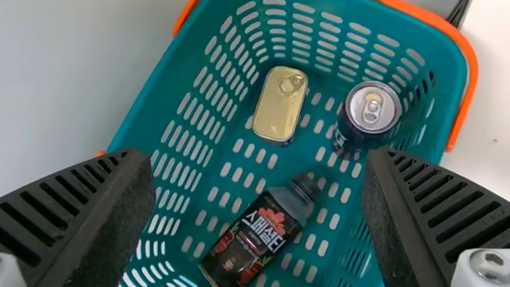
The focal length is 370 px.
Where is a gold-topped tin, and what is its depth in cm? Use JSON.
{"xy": [279, 104], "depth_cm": 47.5}
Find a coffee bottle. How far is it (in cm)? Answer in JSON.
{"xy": [256, 237], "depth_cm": 41.3}
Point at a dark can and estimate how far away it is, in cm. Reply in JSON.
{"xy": [374, 107], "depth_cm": 36.3}
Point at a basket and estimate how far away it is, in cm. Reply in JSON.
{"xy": [126, 139], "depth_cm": 31.5}
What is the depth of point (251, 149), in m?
0.514
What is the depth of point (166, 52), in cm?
33.0
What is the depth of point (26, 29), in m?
0.295
